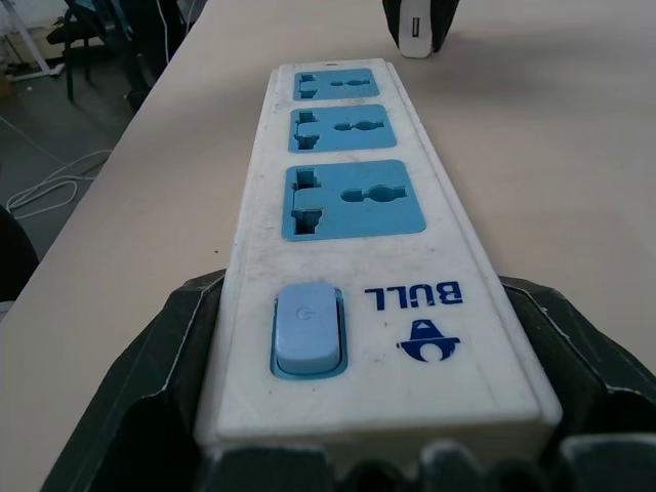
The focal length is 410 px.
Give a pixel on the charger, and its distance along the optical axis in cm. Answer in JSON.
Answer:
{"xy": [415, 30], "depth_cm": 24.9}

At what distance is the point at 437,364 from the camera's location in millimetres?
64

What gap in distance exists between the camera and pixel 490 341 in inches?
2.61

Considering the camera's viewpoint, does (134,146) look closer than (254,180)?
No

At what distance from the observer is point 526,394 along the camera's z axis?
6.1 centimetres

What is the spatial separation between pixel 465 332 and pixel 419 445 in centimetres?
1.9

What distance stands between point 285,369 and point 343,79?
0.133m

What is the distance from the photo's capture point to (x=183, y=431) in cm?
6.0

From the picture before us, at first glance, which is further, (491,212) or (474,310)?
(491,212)

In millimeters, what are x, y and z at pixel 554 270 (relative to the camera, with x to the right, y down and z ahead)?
(72, 8, 125)

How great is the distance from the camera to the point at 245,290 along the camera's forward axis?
0.077m

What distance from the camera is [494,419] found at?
0.059m

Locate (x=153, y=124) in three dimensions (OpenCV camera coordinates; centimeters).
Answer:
(-10.3, -7.3, 24.3)

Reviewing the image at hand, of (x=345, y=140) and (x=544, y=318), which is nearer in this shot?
(x=544, y=318)

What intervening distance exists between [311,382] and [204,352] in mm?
19

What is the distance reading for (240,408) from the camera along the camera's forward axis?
6.0 centimetres

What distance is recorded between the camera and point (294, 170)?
4.37 inches

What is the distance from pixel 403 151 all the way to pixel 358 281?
0.054 meters
